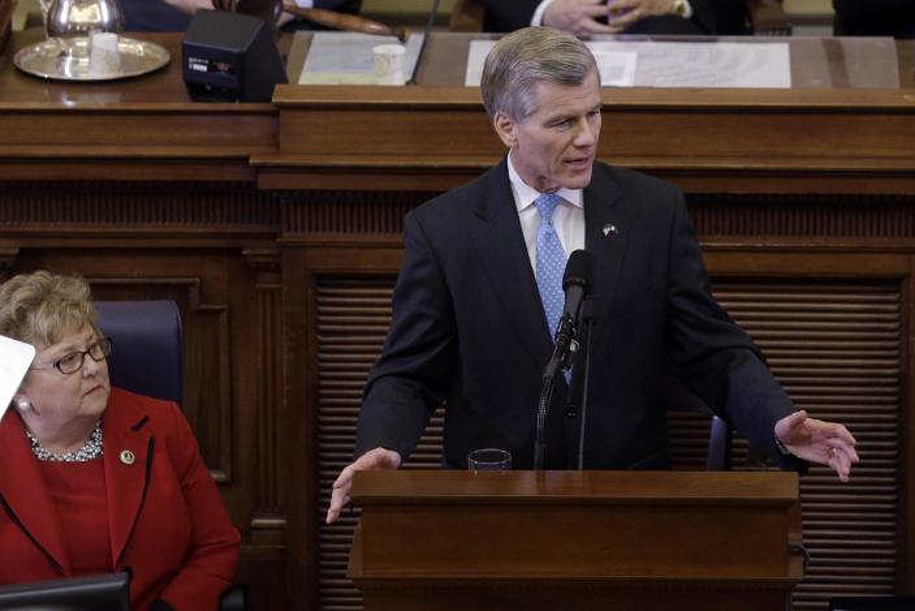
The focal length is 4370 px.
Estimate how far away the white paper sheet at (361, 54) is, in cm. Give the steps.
Endpoints: (304, 58), (418, 59)
True size ~ 23.7 cm
Apparent size = sqrt((418 - 304)**2 + (59 - 58)**2) = 114 px
Distance from the camera = focal length * true size / apparent size = 4370 * 23.7 / 114 = 908.5 cm
